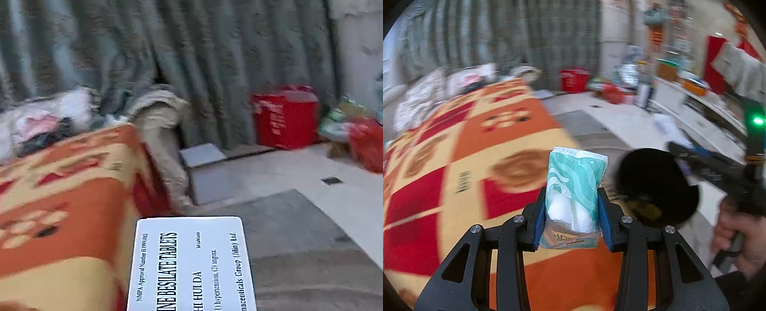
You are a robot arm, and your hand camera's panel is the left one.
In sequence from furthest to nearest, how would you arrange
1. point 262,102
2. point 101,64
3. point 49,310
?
1. point 262,102
2. point 101,64
3. point 49,310

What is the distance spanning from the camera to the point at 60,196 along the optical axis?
1.838 feet

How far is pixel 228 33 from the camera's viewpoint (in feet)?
6.901

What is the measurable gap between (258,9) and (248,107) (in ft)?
2.260

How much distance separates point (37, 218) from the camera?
0.494 metres

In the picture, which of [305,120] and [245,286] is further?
[305,120]

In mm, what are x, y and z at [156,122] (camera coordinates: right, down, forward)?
(-139, -139, 1371)

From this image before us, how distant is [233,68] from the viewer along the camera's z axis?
2.164 m

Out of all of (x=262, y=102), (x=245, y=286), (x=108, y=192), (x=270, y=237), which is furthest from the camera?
(x=262, y=102)

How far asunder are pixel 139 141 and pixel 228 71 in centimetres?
130.0

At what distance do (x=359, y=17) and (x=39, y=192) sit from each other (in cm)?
207.6

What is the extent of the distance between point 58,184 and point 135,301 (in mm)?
578

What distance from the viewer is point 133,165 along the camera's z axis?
765mm

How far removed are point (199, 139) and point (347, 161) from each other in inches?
35.64

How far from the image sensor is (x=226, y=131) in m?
2.246

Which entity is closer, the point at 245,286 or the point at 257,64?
the point at 245,286

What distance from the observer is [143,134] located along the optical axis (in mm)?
1370

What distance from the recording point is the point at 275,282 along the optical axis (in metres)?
0.937

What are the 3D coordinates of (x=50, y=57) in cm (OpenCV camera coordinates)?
(-81.1, -63.3, 186.3)

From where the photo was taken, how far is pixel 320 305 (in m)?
0.813

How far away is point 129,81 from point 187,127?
1.494 ft

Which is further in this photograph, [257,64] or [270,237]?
[257,64]

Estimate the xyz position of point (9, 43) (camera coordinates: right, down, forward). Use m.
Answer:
(-1.077, -0.771, 1.827)
